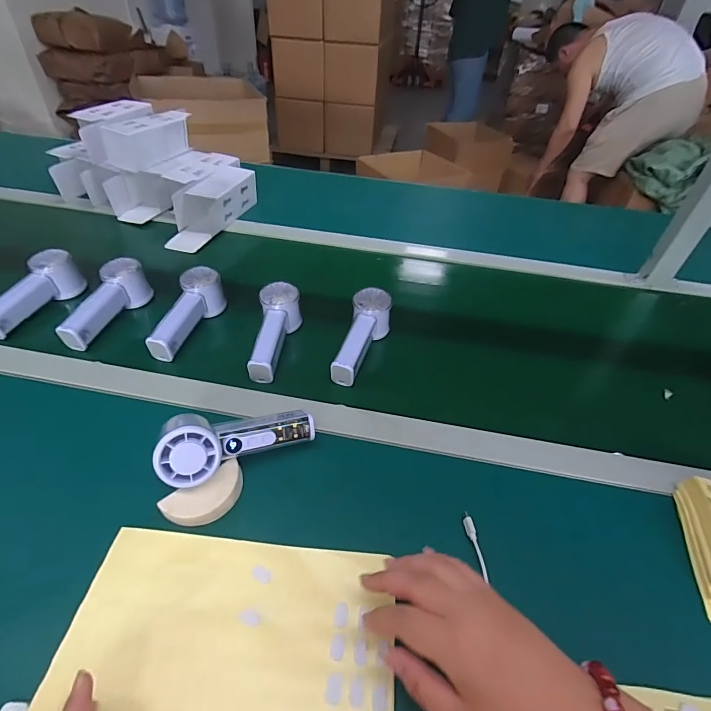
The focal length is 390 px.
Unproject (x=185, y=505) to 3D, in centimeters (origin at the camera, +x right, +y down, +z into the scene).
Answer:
(-15.7, 13.9, 36.4)

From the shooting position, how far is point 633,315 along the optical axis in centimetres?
77.4

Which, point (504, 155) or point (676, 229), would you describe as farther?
point (504, 155)

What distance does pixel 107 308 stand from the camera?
553mm

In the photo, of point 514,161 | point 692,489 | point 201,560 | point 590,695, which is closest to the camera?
point 590,695

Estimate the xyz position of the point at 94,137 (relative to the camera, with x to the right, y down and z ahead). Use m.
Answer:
(-0.518, -0.432, 0.783)

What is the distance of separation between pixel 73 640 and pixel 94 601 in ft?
0.087

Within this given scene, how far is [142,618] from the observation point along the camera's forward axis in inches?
12.21

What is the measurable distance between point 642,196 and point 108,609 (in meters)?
2.234

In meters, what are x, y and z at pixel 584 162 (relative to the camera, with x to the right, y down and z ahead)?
(1.165, -0.980, 2.002)

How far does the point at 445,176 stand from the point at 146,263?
157.4 centimetres

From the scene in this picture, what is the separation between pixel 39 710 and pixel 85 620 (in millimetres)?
53

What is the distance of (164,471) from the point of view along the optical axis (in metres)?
0.356

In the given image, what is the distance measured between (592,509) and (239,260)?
0.741 metres

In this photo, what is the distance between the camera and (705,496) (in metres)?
0.390

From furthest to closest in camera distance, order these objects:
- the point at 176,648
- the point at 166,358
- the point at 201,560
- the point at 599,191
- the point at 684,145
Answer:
the point at 599,191 → the point at 684,145 → the point at 166,358 → the point at 201,560 → the point at 176,648

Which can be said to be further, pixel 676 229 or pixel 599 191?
pixel 599 191

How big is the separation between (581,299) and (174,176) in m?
0.885

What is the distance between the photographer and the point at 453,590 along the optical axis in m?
0.264

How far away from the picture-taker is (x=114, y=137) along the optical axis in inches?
30.49

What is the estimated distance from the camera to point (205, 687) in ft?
0.935

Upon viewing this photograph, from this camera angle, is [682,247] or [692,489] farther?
[682,247]

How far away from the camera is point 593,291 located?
826mm
